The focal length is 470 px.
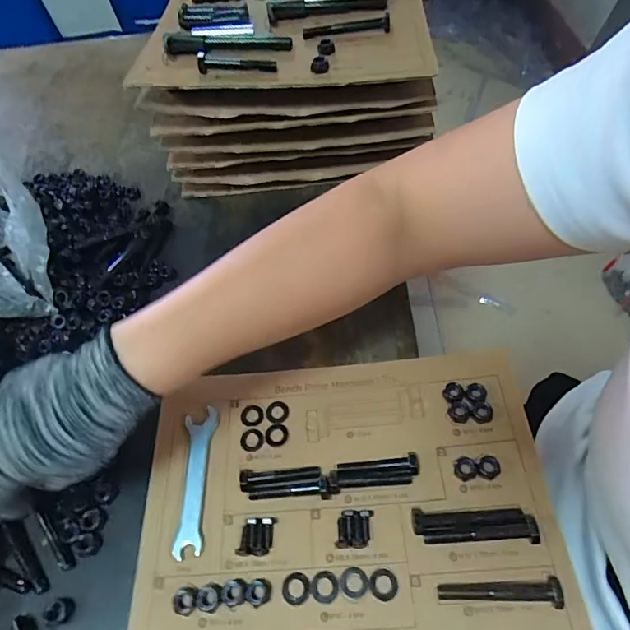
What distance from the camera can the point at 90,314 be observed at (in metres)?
0.45

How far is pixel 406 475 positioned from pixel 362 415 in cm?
6.1

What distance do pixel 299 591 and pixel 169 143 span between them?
16.96 inches

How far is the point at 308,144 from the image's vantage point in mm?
504

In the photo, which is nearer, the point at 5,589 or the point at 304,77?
the point at 5,589

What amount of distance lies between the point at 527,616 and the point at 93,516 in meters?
0.31

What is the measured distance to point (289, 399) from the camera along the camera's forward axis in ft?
1.32

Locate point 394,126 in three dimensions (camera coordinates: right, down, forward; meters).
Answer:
(0.083, -0.197, 0.490)

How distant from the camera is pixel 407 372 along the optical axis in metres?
0.40

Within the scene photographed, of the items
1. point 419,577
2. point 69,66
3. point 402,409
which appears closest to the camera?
point 419,577

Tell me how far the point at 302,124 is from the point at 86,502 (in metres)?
0.40

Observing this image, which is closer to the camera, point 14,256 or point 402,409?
point 402,409

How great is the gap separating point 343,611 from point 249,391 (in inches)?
7.05

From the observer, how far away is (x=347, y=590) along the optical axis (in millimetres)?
321

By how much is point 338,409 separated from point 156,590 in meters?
0.18

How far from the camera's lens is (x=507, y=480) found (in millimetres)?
344

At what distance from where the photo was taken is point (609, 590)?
0.32m

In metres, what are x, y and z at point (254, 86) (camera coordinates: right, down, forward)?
(-0.057, -0.216, 0.443)

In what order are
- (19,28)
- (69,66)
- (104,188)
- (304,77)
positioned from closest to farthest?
(304,77) < (104,188) < (69,66) < (19,28)

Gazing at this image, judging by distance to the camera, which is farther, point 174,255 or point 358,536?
point 174,255

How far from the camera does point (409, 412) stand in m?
0.39

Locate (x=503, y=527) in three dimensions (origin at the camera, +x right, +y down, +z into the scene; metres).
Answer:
(0.129, 0.145, 0.321)

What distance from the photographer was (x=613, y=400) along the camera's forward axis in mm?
261
